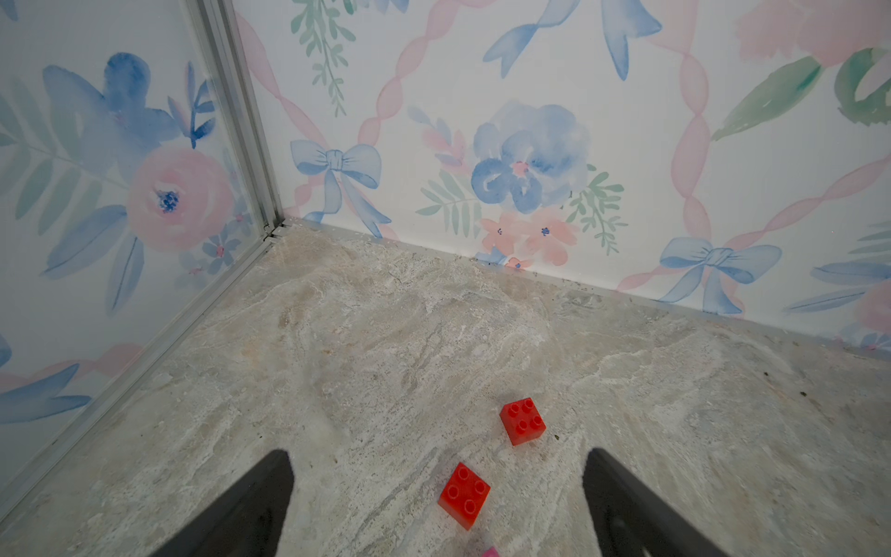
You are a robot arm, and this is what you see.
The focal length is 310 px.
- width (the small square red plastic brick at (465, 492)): 3.2 cm.
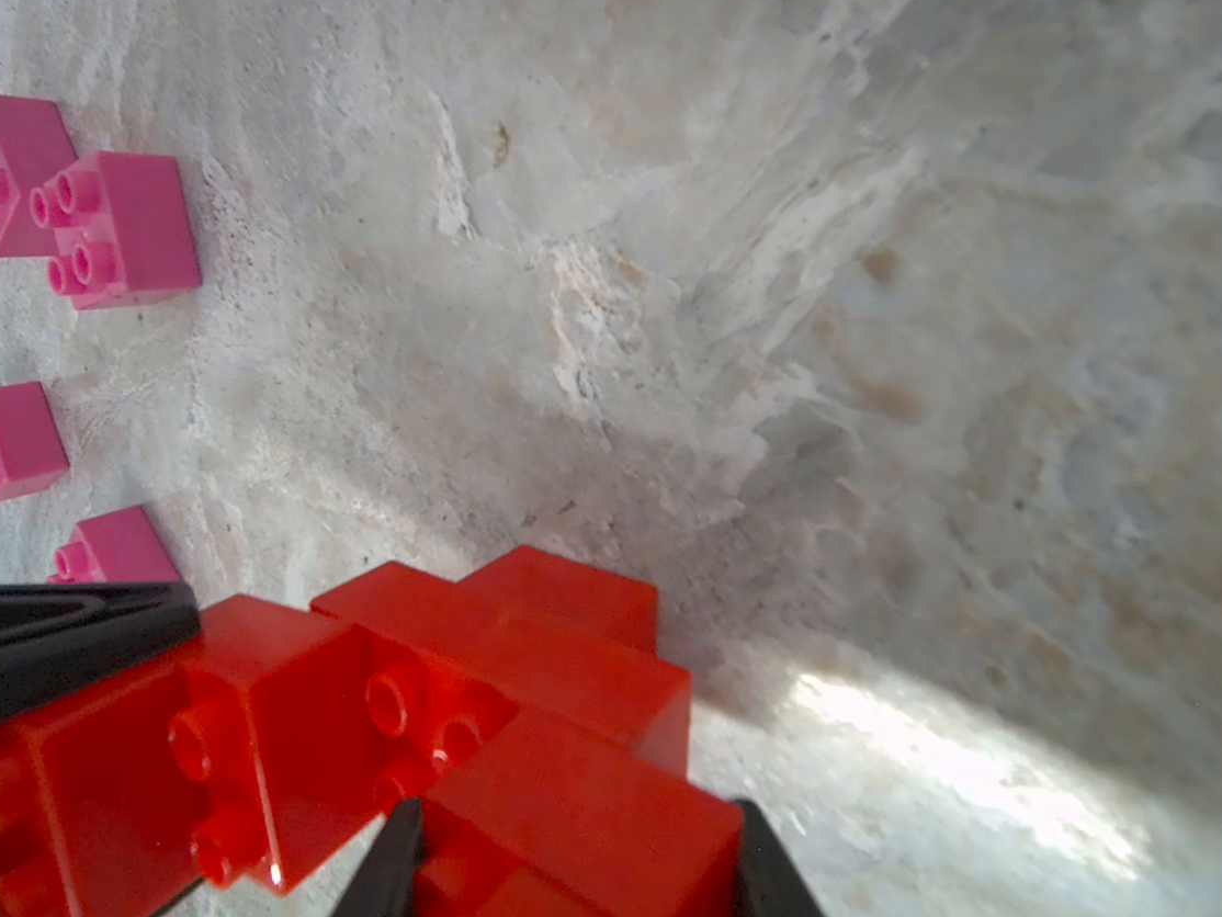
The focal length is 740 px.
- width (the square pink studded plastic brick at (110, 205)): 3.4 cm.
